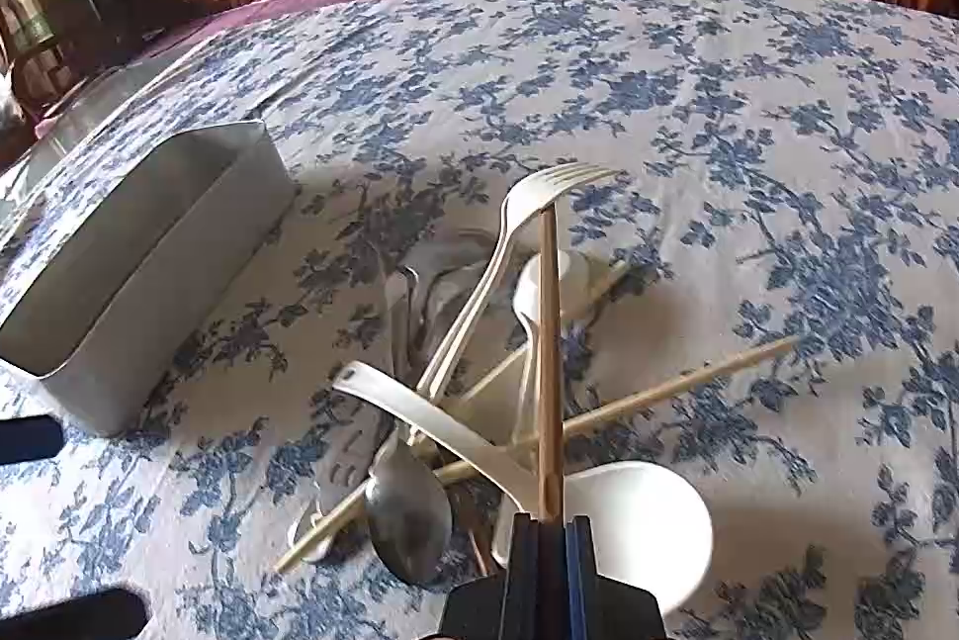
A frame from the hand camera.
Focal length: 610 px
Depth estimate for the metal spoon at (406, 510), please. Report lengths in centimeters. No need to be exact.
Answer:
Approximately 20 cm.
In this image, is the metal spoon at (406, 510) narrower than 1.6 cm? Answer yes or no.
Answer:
No.
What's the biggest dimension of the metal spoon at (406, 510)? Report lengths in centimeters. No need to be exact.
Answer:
Approximately 5 cm.
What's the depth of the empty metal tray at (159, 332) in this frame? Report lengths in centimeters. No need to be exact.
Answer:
Approximately 27 cm.
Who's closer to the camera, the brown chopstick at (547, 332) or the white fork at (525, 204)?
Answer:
The brown chopstick.
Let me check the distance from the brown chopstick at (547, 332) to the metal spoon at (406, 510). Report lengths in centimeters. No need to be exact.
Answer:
Approximately 8 cm.
